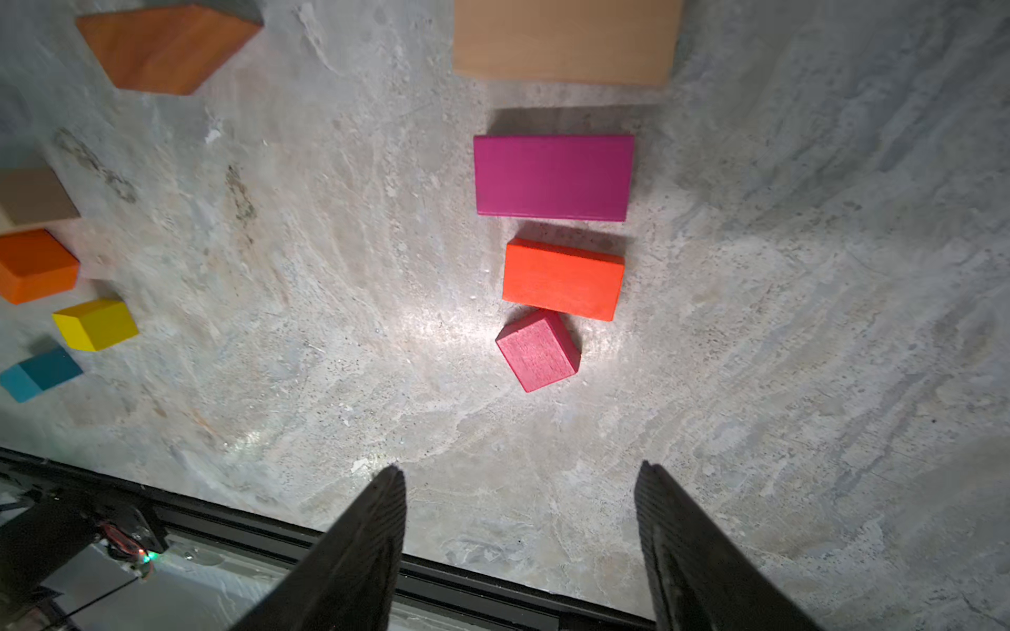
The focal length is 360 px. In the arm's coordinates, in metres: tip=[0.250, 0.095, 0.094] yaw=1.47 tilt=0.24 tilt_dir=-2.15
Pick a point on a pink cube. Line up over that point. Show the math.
Pink cube: at (538, 350)
Spot straight below the gripper: (551, 366)
Offset right in the image ≈ -0.007 m
Offset up in the image ≈ 0.007 m
Image right, in the arm's axes = (cos(yaw), sin(yaw)) = (cos(1.47), sin(1.47)) = (0.101, 0.995)
Image up, in the arm's axes = (-sin(yaw), cos(yaw)) = (-0.995, 0.101)
Move = offset right × image right + offset up × image up = -0.007 × (0.101, 0.995) + 0.007 × (-0.995, 0.101) = (-0.008, -0.006) m
Goal = tip + move = (0.250, 0.095) + (-0.008, -0.006) = (0.242, 0.089) m
Distance to move = √((-0.008)² + (-0.006)²) = 0.010 m
Already lined up (within 0.02 m)? 0.010 < 0.02, so yes
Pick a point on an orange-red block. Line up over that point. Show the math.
Orange-red block: at (563, 278)
Spot straight below the gripper: (551, 366)
Offset right in the image ≈ 0.004 m
Offset up in the image ≈ 0.041 m
Image right, in the arm's axes = (cos(yaw), sin(yaw)) = (cos(1.47), sin(1.47)) = (0.101, 0.995)
Image up, in the arm's axes = (-sin(yaw), cos(yaw)) = (-0.995, 0.101)
Move = offset right × image right + offset up × image up = 0.004 × (0.101, 0.995) + 0.041 × (-0.995, 0.101) = (-0.040, 0.008) m
Goal = tip + move = (0.250, 0.095) + (-0.040, 0.008) = (0.210, 0.103) m
Distance to move = √((-0.040)² + 0.008²) = 0.041 m
Already lined up (within 0.02 m)? 0.041 ≥ 0.02, so no
